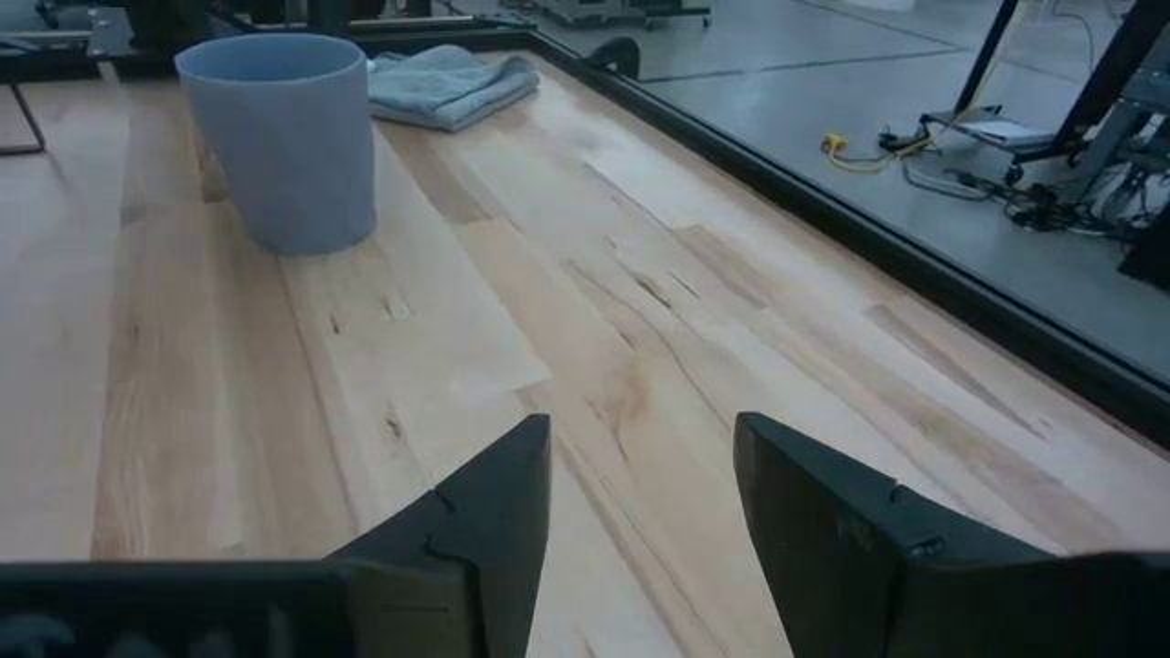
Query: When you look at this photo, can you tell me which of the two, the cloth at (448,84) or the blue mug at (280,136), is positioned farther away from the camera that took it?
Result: The cloth sits farther back.
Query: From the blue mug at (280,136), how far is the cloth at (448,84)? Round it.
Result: Estimated: 28 centimeters.
